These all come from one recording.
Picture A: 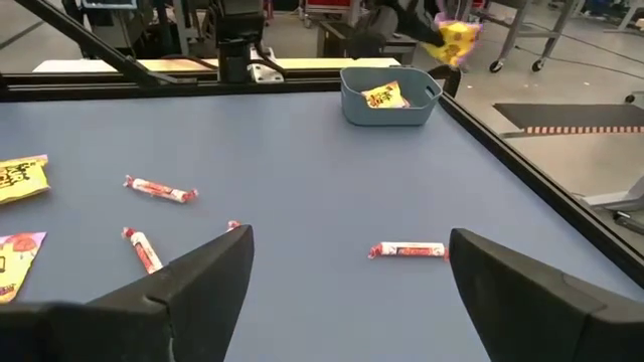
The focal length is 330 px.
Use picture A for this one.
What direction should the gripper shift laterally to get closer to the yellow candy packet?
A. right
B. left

A.

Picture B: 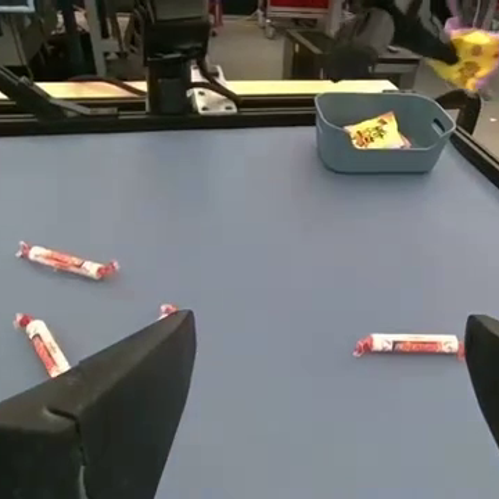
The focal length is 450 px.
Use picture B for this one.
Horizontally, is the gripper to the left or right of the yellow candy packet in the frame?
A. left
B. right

A.

